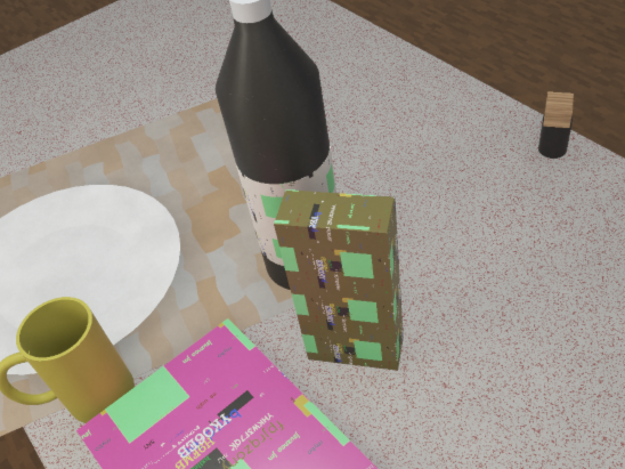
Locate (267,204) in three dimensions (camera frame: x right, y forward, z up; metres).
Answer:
(-0.041, 0.627, 0.027)

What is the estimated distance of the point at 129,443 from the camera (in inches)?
23.62

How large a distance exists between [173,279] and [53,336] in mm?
156

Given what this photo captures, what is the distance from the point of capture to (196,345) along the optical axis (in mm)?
660

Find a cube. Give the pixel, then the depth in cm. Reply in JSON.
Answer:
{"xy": [558, 110], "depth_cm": 75.1}

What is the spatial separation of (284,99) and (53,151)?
508 mm

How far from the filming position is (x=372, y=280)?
544 millimetres

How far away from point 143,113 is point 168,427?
505 millimetres

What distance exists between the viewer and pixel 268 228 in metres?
0.655

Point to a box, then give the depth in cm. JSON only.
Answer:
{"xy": [343, 275], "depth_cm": 54.8}

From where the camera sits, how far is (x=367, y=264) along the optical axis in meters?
0.530

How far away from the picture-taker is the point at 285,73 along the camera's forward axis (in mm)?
541

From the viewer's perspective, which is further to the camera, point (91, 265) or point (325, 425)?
point (91, 265)

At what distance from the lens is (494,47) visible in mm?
2295

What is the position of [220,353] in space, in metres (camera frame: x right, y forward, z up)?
(-0.087, 0.650, -0.112)

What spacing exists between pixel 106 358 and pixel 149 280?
14.5 cm

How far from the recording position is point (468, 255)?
0.721m

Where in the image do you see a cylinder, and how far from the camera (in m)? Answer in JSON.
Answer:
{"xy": [553, 140], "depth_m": 0.781}
